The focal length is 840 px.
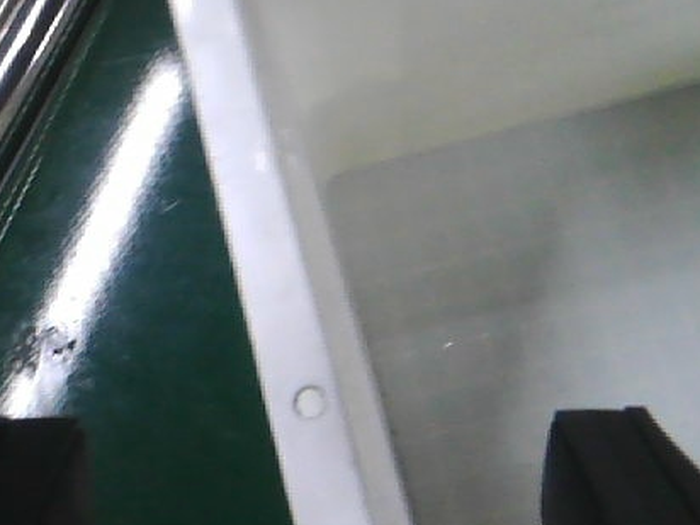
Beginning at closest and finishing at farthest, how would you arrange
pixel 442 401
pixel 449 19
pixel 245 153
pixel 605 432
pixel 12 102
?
1. pixel 605 432
2. pixel 245 153
3. pixel 449 19
4. pixel 442 401
5. pixel 12 102

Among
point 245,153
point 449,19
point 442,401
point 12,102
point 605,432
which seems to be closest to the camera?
point 605,432

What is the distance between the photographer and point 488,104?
0.37 metres

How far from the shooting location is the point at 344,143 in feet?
1.26

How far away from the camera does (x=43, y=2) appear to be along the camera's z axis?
463 mm

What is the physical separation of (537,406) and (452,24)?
0.17 meters

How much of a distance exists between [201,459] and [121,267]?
0.344 ft

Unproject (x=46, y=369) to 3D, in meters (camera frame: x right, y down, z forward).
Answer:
(-0.148, 0.052, 0.406)

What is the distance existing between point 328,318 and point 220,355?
23.1cm

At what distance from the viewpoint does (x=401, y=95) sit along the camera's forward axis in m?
0.34

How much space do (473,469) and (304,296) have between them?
19.6 cm

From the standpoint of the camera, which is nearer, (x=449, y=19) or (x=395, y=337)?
(x=449, y=19)

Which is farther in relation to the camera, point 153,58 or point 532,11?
point 153,58

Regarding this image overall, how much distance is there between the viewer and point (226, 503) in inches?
14.93

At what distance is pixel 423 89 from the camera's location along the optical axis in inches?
13.16

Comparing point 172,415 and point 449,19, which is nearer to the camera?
point 449,19

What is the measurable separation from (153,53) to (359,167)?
13.6 centimetres

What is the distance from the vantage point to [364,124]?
0.37m

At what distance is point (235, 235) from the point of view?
196 millimetres

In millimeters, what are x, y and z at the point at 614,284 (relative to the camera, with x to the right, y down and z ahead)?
(115, 10, 372)

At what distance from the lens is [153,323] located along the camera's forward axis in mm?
408

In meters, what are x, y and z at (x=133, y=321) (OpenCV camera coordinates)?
(-0.106, 0.029, 0.409)

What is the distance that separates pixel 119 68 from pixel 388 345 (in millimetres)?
213
